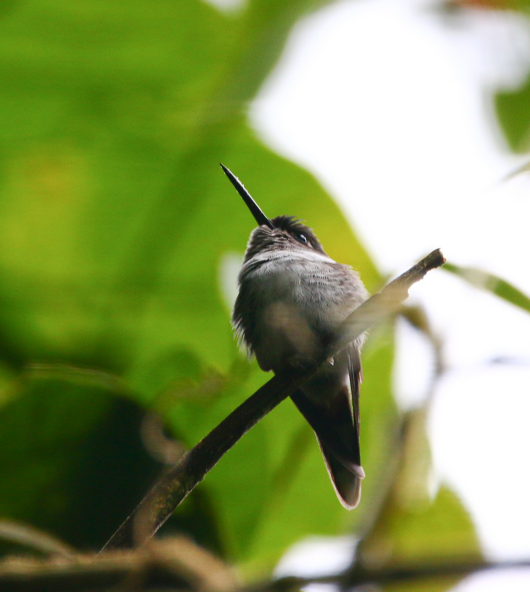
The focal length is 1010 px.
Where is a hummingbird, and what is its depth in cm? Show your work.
Position in the image: (303, 329)
Opposite edges: (228, 168), (358, 502)
Span in the image = √((358 - 228)² + (502 - 168)²) = 358 px
Actual span ≈ 9.3 cm
Depth = focal length × actual span / span in the image = 1010 × 9.3 / 358 = 26.2 cm
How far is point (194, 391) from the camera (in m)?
0.17
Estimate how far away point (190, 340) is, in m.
0.20
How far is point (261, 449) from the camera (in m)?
0.18
